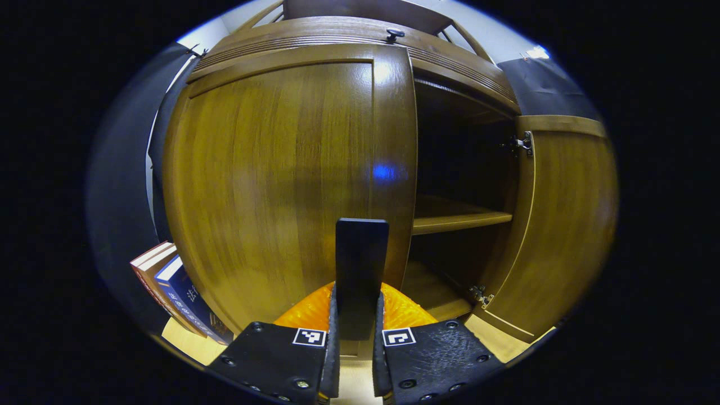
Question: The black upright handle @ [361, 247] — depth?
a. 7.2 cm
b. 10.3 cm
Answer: b. 10.3 cm

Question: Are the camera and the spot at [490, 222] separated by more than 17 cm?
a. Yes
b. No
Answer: a. Yes

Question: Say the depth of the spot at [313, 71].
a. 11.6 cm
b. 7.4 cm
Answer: a. 11.6 cm

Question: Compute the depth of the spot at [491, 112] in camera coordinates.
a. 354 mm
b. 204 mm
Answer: b. 204 mm

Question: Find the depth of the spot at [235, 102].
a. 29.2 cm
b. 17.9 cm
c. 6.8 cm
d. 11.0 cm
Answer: d. 11.0 cm

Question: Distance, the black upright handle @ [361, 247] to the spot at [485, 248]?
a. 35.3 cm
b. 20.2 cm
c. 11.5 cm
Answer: a. 35.3 cm

